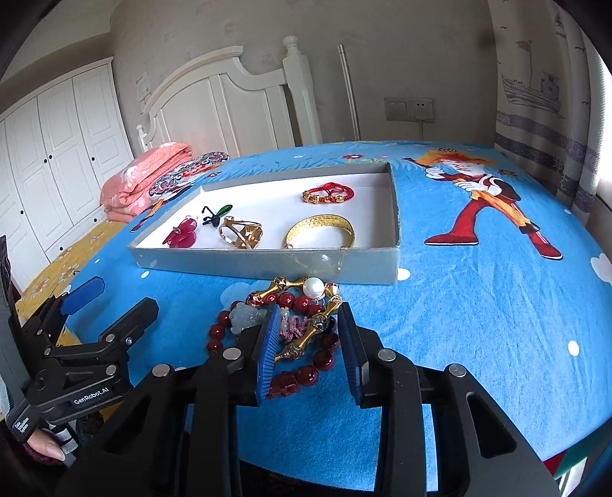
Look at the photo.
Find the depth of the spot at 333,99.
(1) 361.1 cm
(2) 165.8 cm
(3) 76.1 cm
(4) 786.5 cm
3
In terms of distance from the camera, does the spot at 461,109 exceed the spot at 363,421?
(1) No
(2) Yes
2
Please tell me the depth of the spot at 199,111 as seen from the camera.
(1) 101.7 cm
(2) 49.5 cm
1
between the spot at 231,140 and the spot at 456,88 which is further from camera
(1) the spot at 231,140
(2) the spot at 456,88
1
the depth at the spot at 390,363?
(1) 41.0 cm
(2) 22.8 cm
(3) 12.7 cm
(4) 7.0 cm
4
